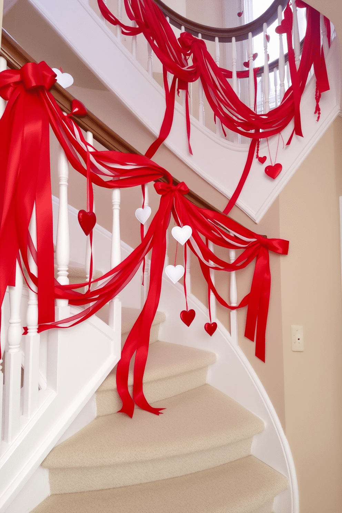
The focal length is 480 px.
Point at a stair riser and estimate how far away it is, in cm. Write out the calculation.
Position in the image: (144, 470)
Edges: (50, 485), (250, 450)
Size in pixels = sqrt((250 - 50)^2 + (485 - 450)^2) = 203 px
Real size ≈ 75.1 cm
Depth = focal length * real size / size in pixels = 480 * 75.1 / 203 = 177.6 cm
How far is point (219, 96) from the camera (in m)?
2.380
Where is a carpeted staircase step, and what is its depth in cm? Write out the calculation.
Position in the image: (154, 443)
Edges: (43, 466), (257, 417)
Size in pixels = sqrt((257 - 43)^2 + (466 - 417)^2) = 220 px
Real size ≈ 83.7 cm
Depth = focal length * real size / size in pixels = 480 * 83.7 / 220 = 182.6 cm
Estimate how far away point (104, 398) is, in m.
1.917
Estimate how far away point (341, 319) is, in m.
2.145
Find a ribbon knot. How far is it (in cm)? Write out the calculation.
Position in the image: (37, 76)
Edges: (20, 73), (56, 78)
Size in pixels = sqrt((56 - 20)^2 + (78 - 73)^2) = 36 px
Real size ≈ 11.6 cm
Depth = focal length * real size / size in pixels = 480 * 11.6 / 36 = 154.7 cm
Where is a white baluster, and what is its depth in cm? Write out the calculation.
Position in the image: (32, 335)
Edges: (29, 417), (33, 206)
Size in pixels = sqrt((33 - 29)^2 + (417 - 206)^2) = 211 px
Real size ≈ 70.4 cm
Depth = focal length * real size / size in pixels = 480 * 70.4 / 211 = 160.2 cm
